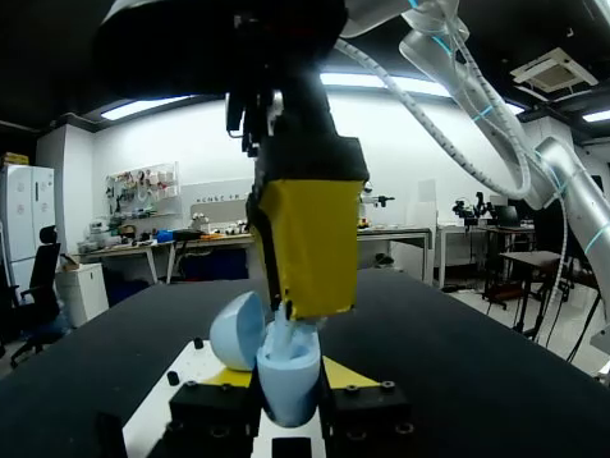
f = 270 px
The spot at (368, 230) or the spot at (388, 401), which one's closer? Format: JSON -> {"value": "spot at (388, 401)"}
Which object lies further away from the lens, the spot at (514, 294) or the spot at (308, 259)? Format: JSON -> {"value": "spot at (514, 294)"}
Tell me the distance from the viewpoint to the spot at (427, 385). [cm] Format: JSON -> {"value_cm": 20.2}
